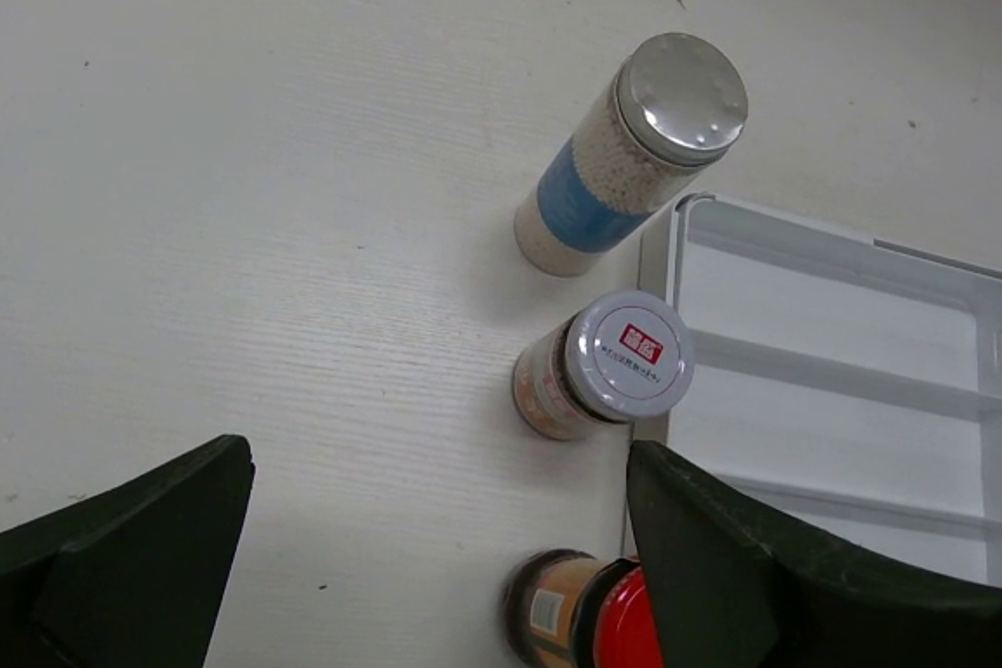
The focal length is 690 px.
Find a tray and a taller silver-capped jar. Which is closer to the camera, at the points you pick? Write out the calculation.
Tray: at (858, 395), depth ≈ 44.8 cm
Taller silver-capped jar: at (668, 117), depth ≈ 28.0 cm
Compare the depths: 28.0 < 44.8
Closer to the camera: taller silver-capped jar
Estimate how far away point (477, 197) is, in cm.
42.0
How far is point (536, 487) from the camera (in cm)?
39.1
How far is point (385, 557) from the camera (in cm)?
36.3
